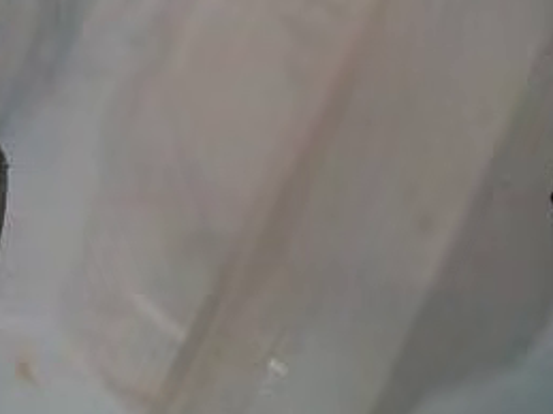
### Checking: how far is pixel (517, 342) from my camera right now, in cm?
11.3 cm

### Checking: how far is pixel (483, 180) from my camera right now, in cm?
12.4 cm

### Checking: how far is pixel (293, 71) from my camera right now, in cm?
15.2 cm

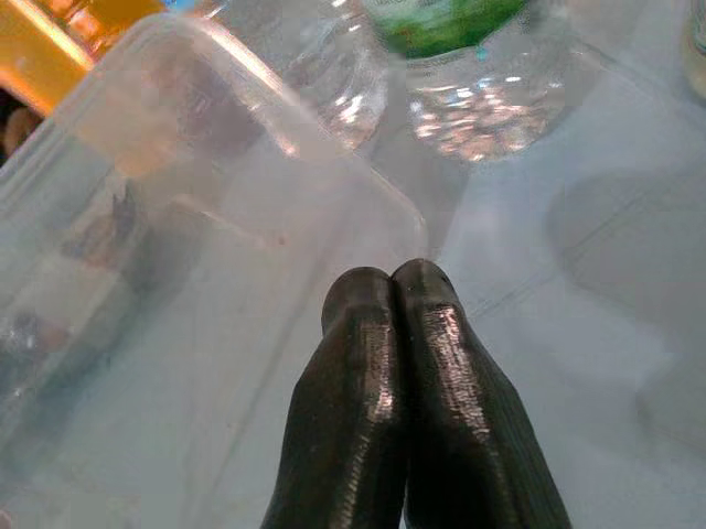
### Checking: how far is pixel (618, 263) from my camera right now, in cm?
13.0 cm

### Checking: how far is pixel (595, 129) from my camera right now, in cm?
15.1 cm

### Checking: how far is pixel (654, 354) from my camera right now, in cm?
11.4 cm

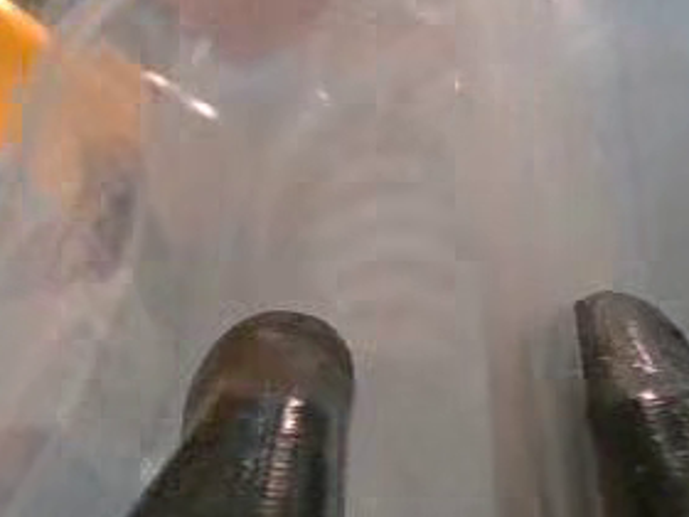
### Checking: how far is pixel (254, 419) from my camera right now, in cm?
7.4 cm

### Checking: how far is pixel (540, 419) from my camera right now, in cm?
9.0 cm

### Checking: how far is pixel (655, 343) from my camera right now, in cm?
9.2 cm

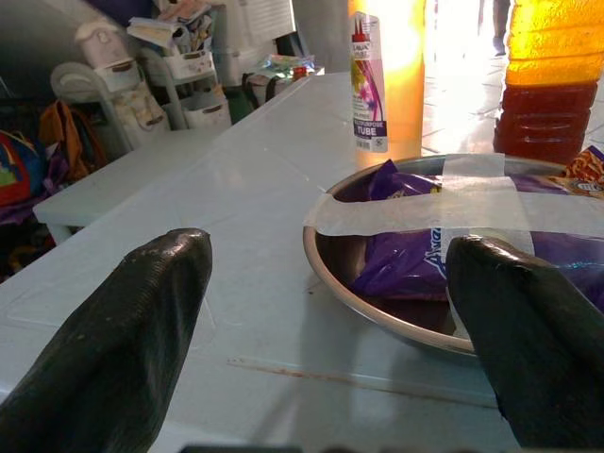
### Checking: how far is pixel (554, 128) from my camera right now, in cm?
26.1 cm

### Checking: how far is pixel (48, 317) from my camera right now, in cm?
21.4 cm

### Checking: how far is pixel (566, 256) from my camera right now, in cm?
14.4 cm

